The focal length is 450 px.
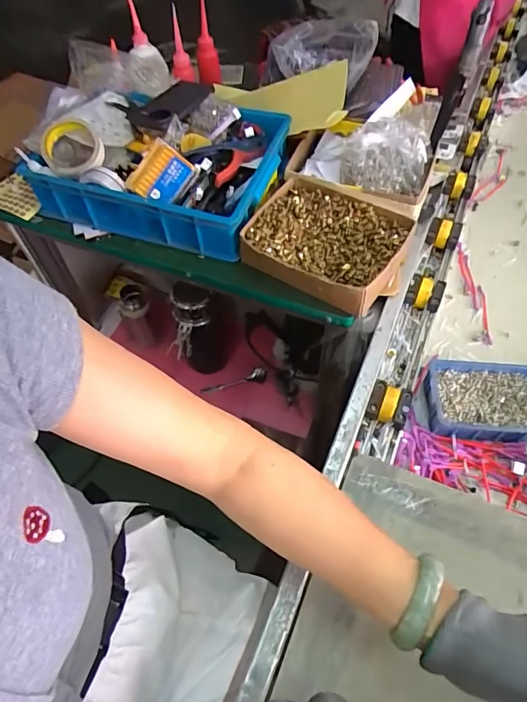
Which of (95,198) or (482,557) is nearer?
(482,557)

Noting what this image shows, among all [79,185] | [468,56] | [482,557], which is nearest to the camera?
[482,557]

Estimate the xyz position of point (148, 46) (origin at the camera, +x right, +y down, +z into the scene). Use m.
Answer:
(-0.238, -0.631, 0.939)

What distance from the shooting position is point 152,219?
0.684 metres

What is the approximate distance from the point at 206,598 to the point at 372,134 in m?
0.692

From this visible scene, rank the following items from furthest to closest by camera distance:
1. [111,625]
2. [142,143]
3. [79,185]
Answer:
[142,143] → [79,185] → [111,625]

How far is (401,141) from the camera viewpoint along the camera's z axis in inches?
28.29

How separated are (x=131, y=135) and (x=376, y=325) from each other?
0.517m

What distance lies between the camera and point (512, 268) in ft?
2.624

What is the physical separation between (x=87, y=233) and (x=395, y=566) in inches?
26.40

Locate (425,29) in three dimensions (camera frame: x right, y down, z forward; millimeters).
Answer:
(399, -792, 1116)

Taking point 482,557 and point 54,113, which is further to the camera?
point 54,113

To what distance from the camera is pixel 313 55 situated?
768 mm

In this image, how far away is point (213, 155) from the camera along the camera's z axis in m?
0.740

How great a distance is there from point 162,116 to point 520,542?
787mm

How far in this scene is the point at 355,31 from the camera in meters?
0.772

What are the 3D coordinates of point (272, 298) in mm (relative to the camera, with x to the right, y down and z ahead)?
(13, -76, 659)

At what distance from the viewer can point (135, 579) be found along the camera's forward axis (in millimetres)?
470

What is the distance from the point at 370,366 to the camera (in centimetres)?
58.3

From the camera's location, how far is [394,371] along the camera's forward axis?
2.066 feet

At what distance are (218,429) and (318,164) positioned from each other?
22.53 inches

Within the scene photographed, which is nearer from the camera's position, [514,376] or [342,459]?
[342,459]

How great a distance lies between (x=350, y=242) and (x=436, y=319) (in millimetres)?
189
